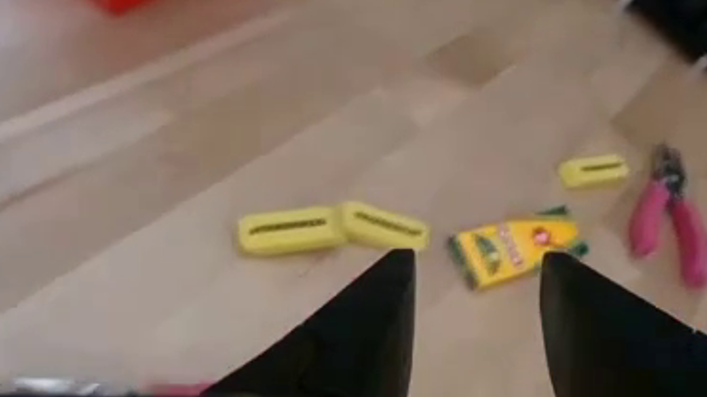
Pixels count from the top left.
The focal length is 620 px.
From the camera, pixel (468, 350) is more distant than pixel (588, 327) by eleven inches.
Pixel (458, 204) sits seventeen inches from the camera.
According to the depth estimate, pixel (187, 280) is thirteen inches from the camera.
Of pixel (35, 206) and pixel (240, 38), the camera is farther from pixel (240, 38).
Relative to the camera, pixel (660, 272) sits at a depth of eighteen inches.
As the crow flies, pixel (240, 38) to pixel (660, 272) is fourteen inches.
